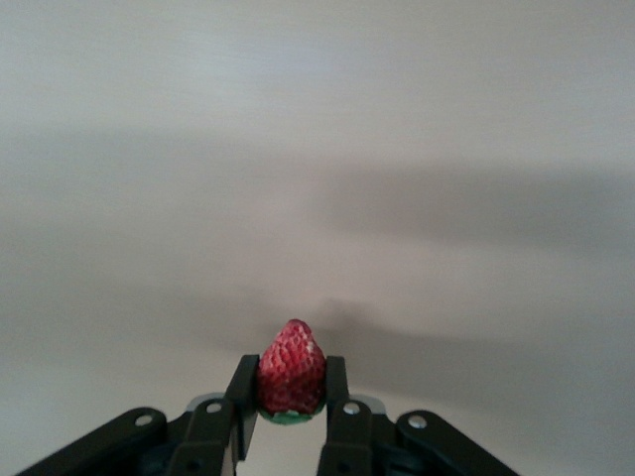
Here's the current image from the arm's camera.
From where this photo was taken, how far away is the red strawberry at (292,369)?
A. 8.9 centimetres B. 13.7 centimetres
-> B
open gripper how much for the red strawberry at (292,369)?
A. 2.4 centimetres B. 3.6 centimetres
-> A
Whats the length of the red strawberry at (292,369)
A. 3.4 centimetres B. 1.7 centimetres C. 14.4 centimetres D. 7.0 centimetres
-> A
